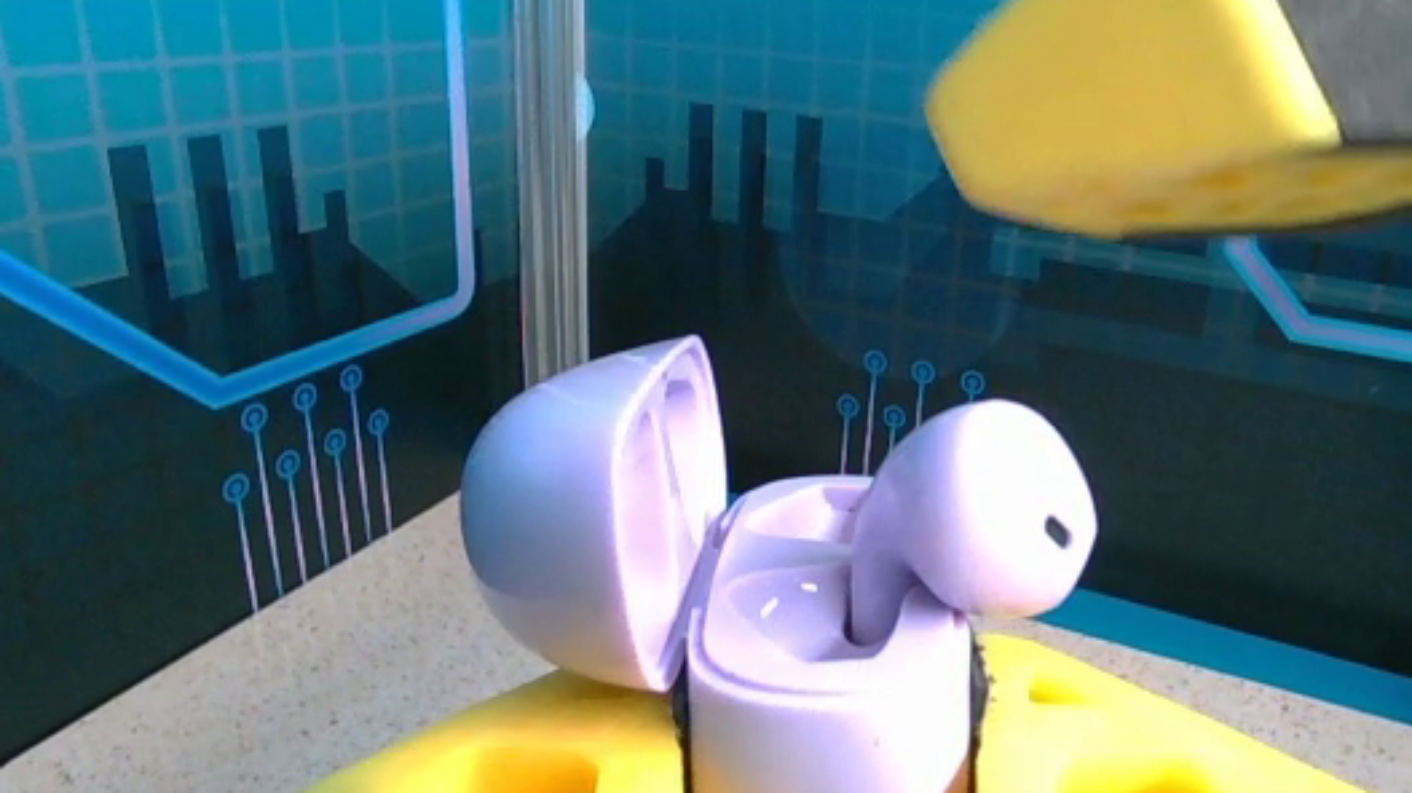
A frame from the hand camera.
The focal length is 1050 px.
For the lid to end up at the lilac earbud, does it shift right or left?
right
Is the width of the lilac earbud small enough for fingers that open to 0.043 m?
Yes.
